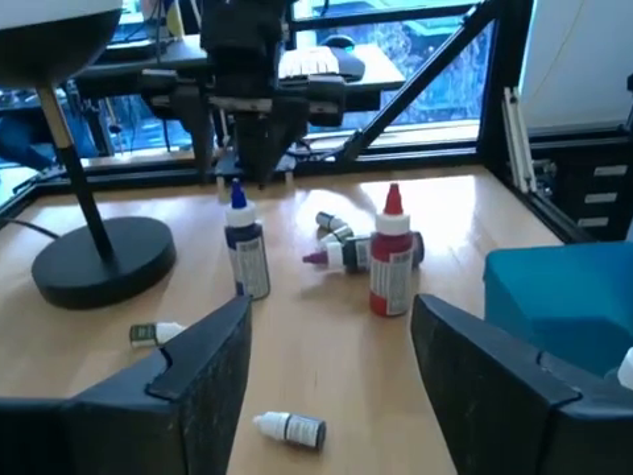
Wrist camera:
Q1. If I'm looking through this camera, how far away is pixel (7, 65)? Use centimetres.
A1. 31.3

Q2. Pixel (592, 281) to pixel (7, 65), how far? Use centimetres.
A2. 48.9

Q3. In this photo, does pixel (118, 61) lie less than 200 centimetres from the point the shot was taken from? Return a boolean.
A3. True

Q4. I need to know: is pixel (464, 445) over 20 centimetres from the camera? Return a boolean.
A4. False

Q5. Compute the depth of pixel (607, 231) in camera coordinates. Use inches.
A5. 28.3

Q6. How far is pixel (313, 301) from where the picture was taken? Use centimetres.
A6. 41.1

